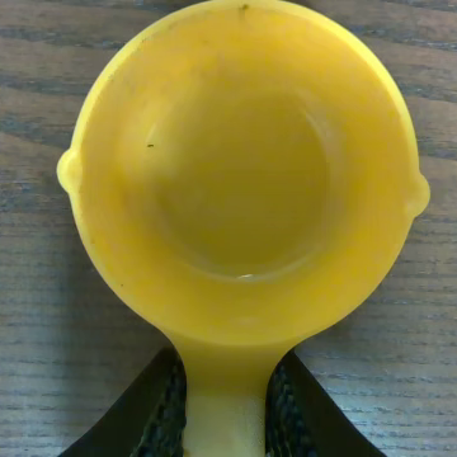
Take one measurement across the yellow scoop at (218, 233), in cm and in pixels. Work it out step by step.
True size ≈ 6.4 cm
Opposite edges: (112, 286), (414, 137)
Size in pixels = √((414 − 112)² + (286 − 137)²) = 337 px
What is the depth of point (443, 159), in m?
0.111
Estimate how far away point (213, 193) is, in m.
0.100
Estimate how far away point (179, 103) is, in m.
0.095
